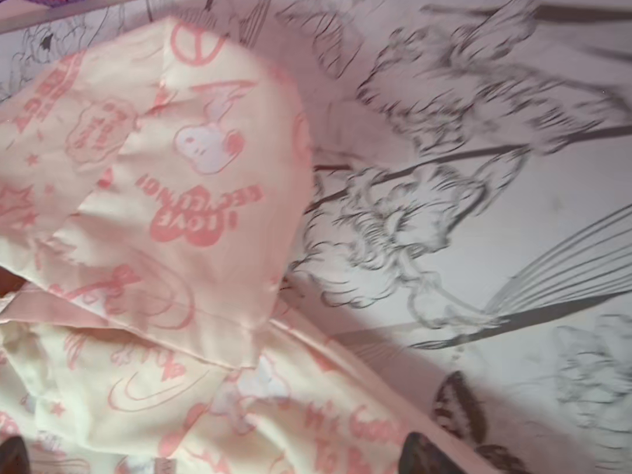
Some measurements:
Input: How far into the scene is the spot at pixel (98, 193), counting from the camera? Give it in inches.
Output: About 6.8 inches.
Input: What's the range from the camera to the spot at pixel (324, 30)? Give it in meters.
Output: It's roughly 0.268 meters from the lens.
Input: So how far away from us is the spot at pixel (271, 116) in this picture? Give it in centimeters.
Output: 19.6 centimeters, roughly.
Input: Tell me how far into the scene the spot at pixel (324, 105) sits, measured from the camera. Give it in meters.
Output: Maybe 0.259 meters.
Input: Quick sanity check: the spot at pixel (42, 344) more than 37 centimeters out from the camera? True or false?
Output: False.
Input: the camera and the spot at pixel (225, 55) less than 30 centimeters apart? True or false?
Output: True.
